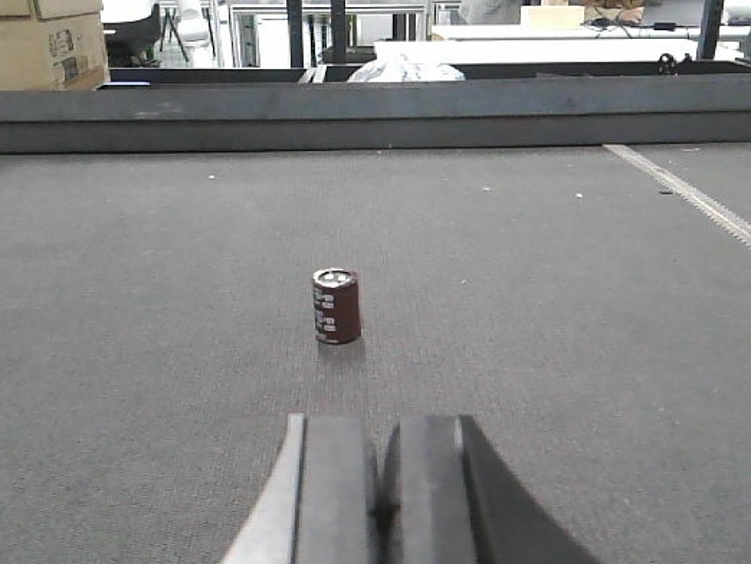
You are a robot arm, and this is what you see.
Exceeds 44 millimeters in width: the small dark capacitor? no
Figure out the length of the small dark capacitor. approximately 49 millimeters
Report the depth value at the small dark capacitor. approximately 439 millimeters
